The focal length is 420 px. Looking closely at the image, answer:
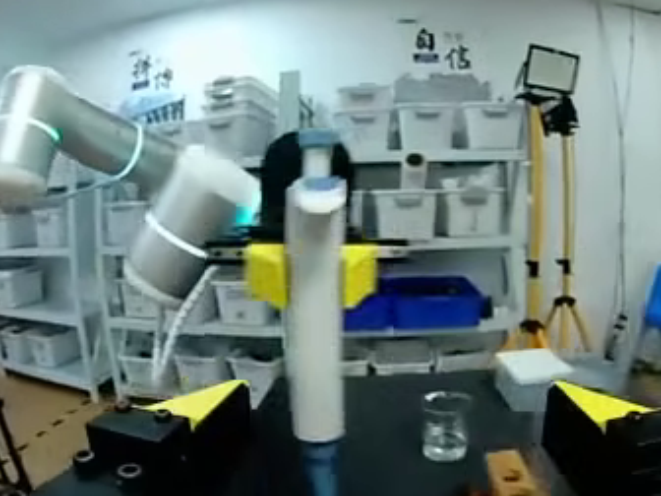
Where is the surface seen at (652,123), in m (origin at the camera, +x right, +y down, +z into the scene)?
(2.181, -0.880, 2.132)

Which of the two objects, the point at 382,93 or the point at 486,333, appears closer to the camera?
the point at 382,93

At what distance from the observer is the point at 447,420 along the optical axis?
47.5 cm

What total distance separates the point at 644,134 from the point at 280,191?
9.627 feet

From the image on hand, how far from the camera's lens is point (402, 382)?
775 mm

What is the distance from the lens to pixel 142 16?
262.0 centimetres

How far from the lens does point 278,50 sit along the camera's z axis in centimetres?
247.5

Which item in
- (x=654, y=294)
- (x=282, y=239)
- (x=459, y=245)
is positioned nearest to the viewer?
(x=282, y=239)

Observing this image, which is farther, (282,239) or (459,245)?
(459,245)

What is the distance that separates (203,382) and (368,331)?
98.9 cm

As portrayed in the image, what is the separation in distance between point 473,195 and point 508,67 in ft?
3.585

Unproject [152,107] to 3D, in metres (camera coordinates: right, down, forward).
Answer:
(-1.281, -0.958, 2.610)

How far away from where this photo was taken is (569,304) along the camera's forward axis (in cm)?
187.1

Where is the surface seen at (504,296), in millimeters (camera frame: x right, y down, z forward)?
(1060, 302, 2377)

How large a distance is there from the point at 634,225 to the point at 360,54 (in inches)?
84.07

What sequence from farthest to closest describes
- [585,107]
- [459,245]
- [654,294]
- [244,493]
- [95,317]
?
[95,317], [585,107], [459,245], [244,493], [654,294]

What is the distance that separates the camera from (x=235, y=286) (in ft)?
6.661

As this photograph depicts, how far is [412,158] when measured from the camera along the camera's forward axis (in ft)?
5.731

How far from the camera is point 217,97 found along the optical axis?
2.021m

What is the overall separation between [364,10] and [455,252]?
5.467ft

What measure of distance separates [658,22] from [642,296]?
2.104 metres

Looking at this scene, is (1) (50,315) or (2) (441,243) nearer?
(2) (441,243)

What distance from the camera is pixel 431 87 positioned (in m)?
2.330
